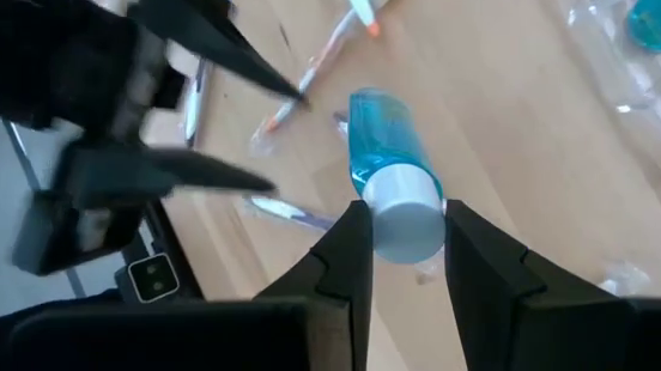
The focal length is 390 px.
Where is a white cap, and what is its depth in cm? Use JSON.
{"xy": [401, 196], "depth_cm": 9.7}
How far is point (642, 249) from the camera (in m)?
0.264
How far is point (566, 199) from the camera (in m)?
0.279
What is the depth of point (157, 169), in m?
0.163
